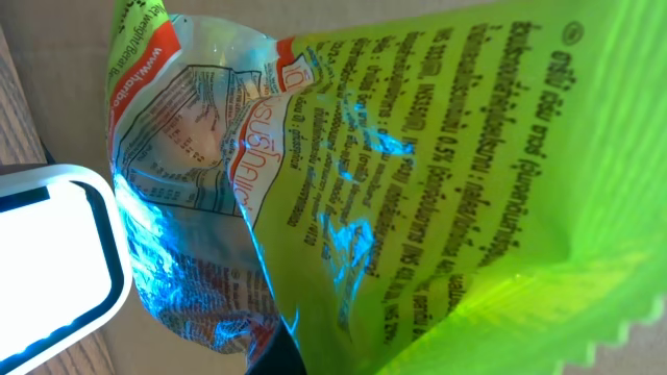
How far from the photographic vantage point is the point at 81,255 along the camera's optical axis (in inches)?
6.26

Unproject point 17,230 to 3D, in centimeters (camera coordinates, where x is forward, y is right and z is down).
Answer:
(13.8, -12.9, 1.8)

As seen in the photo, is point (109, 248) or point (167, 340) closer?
point (109, 248)

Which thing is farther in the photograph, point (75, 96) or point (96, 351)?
point (96, 351)

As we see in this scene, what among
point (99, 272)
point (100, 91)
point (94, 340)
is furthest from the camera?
point (94, 340)

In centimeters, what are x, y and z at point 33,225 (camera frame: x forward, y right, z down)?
(14.2, -12.6, 1.7)

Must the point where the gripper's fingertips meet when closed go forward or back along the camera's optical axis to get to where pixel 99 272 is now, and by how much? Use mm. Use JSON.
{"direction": "forward", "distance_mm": 72}

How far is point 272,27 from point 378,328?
18.6cm

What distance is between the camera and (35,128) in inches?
8.80

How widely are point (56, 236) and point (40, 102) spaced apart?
12.9cm

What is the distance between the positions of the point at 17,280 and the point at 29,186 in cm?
3.9

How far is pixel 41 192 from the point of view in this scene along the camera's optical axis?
0.143 m

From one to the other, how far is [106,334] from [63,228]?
0.174 m

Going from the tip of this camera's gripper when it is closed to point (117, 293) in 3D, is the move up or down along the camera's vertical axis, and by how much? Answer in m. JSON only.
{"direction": "down", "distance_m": 0.021}

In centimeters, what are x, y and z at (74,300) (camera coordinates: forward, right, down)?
(15.8, -12.1, 5.4)

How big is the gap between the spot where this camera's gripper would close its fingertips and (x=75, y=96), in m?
0.237

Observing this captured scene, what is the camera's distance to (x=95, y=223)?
0.163 metres

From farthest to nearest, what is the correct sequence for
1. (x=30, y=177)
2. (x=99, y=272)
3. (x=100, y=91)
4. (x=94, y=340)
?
1. (x=94, y=340)
2. (x=100, y=91)
3. (x=99, y=272)
4. (x=30, y=177)

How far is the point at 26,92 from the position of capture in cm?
21.8

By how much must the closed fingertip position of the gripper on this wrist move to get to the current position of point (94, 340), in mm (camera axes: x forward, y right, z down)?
(170, -186, 87)

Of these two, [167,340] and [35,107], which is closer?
[35,107]

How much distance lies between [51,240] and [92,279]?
0.028m

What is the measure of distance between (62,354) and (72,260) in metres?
0.138

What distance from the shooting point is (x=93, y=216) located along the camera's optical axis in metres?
0.162

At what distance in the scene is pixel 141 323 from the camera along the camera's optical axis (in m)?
0.281

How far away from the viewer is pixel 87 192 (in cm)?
15.9

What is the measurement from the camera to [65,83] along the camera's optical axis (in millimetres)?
225
